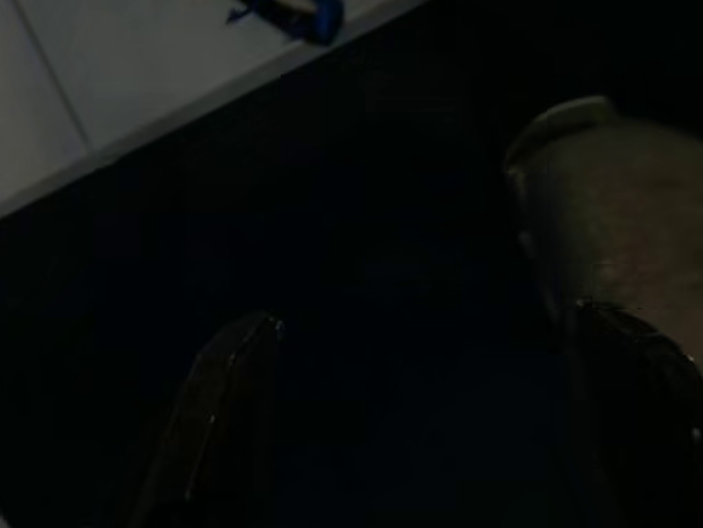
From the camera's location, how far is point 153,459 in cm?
7.1

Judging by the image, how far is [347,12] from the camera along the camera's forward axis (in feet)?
1.045

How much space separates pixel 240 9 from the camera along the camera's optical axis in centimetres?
31.5

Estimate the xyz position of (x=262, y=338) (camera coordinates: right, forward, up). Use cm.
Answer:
(-1.5, 9.9, -1.2)

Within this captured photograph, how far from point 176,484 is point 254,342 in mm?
30

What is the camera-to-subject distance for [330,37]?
32.2cm

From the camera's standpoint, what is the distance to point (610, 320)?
93 millimetres

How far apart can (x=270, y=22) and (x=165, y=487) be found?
29.8 cm

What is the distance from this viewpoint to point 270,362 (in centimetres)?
10.2

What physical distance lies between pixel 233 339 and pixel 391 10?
28.0 cm

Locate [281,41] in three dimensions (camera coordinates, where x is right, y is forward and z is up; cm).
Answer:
(-3.9, 32.1, 12.5)

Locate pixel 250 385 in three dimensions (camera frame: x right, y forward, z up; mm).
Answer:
(-15, 90, -18)

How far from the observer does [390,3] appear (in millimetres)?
319

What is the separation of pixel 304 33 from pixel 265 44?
2.2 centimetres

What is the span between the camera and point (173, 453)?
7.1cm

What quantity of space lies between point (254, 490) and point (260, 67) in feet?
0.918

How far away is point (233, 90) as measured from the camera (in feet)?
1.075
